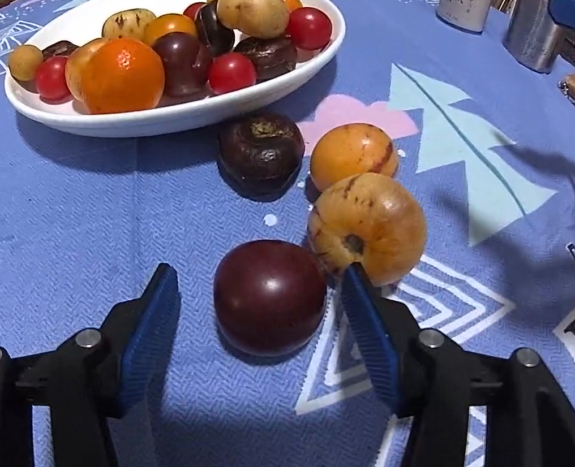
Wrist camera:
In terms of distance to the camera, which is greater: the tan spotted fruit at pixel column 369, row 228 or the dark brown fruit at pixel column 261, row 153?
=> dark brown fruit
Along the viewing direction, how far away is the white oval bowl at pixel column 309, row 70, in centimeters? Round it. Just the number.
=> 17
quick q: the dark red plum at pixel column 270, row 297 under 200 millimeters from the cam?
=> yes
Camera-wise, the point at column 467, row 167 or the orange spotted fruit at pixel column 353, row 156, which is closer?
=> orange spotted fruit at pixel column 353, row 156
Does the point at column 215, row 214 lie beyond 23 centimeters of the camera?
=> no
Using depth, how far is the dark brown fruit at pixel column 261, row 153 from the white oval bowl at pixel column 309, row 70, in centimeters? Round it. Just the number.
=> 6
